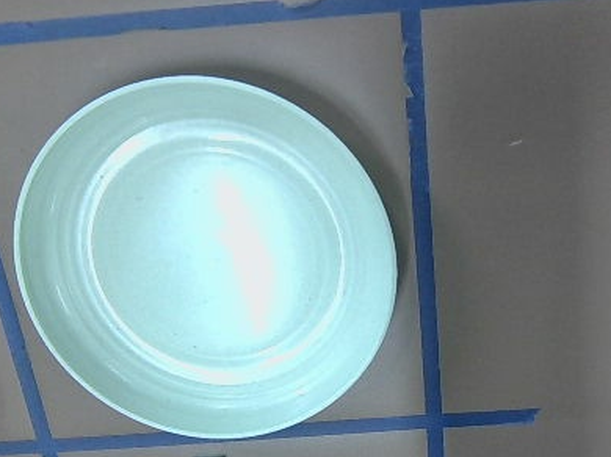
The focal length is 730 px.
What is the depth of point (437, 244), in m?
0.399
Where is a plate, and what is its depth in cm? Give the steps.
Pixel: (207, 271)
Edges: (14, 257), (394, 257)
Span in pixels = 394 - 14 = 380 px
Physical span ≈ 19.6 cm
Depth = focal length · physical span / span in pixels = 730 · 19.6 / 380 = 37.7 cm
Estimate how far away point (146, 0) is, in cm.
35.5
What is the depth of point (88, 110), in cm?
34.9
